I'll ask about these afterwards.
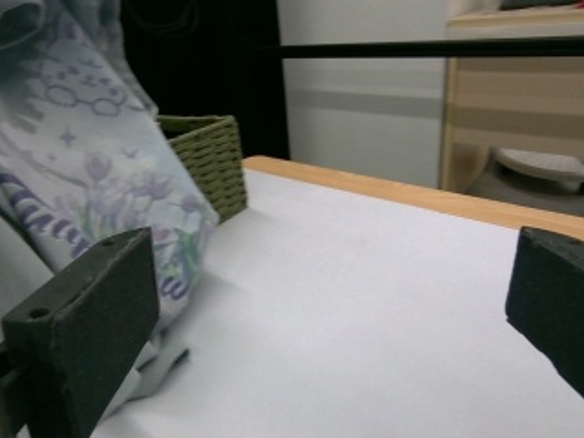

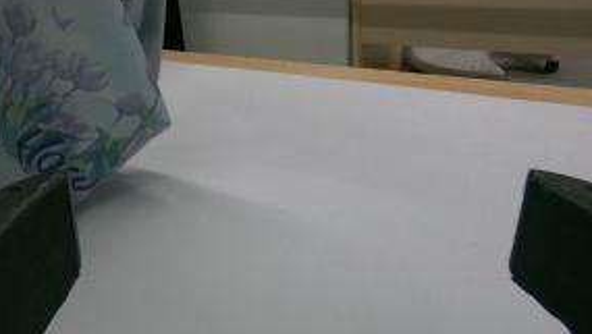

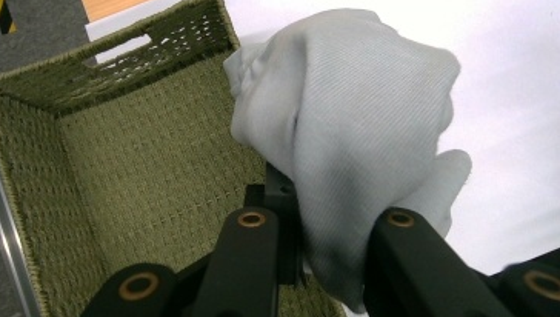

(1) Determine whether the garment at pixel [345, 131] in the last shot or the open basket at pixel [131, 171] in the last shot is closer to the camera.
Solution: the garment
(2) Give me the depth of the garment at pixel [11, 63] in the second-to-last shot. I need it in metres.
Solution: around 0.233 m
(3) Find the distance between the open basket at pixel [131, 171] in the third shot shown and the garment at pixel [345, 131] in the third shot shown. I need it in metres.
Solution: around 0.398 m
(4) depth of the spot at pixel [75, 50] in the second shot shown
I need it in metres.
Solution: around 0.252 m
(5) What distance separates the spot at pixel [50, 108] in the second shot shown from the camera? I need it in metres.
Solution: around 0.256 m
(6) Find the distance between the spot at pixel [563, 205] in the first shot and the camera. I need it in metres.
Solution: around 1.523 m
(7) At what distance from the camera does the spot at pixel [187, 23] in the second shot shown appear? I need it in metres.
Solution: around 1.847 m
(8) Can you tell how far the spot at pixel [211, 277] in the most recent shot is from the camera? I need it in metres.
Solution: around 0.057 m
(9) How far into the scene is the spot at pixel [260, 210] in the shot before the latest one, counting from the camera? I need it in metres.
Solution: around 0.310 m
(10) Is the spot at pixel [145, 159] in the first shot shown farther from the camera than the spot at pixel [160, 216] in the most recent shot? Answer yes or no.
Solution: no
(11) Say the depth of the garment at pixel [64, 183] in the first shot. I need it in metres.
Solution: around 0.287 m
